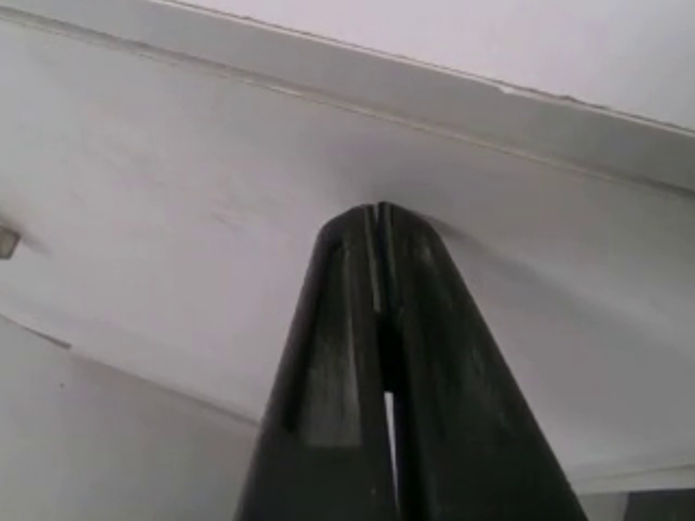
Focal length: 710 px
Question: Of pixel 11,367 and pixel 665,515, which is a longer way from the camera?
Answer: Pixel 11,367.

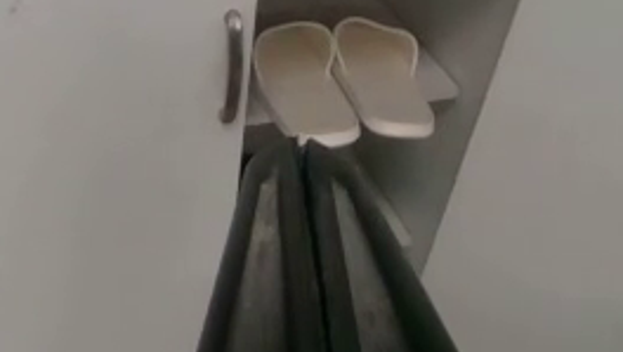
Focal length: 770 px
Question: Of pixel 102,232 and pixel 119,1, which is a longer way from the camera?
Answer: Pixel 102,232.

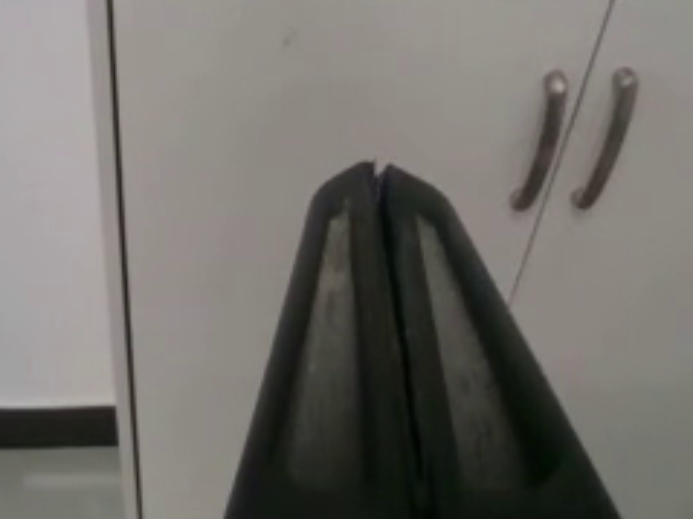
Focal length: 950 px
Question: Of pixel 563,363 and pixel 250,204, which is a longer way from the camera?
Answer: Pixel 563,363.

